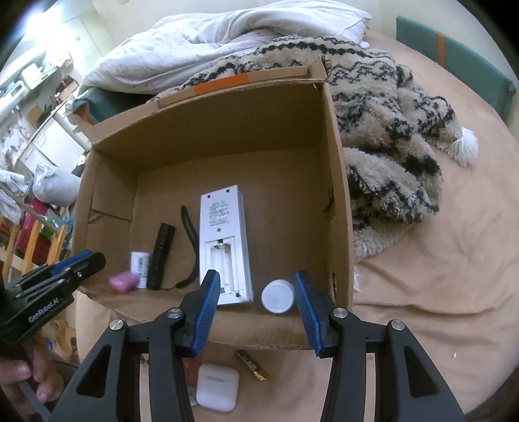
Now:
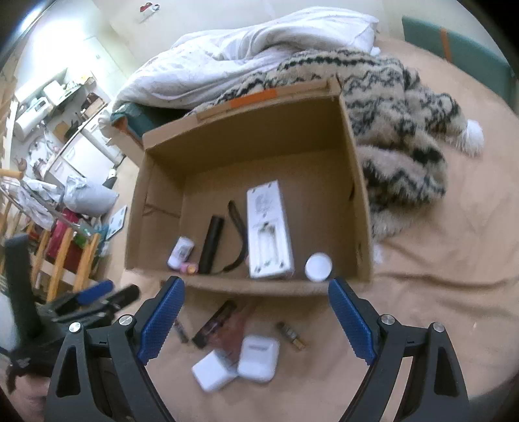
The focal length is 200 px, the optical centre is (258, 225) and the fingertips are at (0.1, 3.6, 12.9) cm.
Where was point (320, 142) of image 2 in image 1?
[297, 139]
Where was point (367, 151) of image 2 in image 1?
[351, 154]
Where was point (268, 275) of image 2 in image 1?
[221, 304]
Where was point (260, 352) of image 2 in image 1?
[219, 383]
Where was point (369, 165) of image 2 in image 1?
[354, 171]
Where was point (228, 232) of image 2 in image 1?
[181, 242]
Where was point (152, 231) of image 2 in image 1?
[99, 241]
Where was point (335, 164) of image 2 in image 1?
[312, 167]
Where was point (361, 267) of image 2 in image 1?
[335, 295]
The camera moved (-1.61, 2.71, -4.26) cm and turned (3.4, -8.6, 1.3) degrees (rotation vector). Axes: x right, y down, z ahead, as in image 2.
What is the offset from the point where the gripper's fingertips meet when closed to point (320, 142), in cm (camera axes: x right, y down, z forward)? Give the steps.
Same point in image 1: (297, 139)
Lens distortion: too large to triangulate
Depth by eye ≈ 24.2 cm
Right of the camera ≈ 8.4 cm
Down from the camera ≈ -11.0 cm
From the fingertips = (right, down, depth) - fingertips = (8.4, -11.0, 24.2) - (0.1, 3.6, 12.9) = (8.3, -14.6, 11.3) cm
If I closed now, would that point be between the fingertips? no
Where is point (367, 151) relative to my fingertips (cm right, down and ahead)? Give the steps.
Same point in image 1: (351, 154)
Lens distortion: too large to triangulate
Depth by eye ≈ 20.5 cm
Right of the camera ≈ 13.3 cm
Down from the camera ≈ -9.0 cm
From the fingertips = (right, down, depth) - fingertips = (13.3, -9.0, 20.5) - (0.1, 3.6, 12.9) = (13.2, -12.6, 7.6) cm
If I closed now, would that point be between the fingertips? no
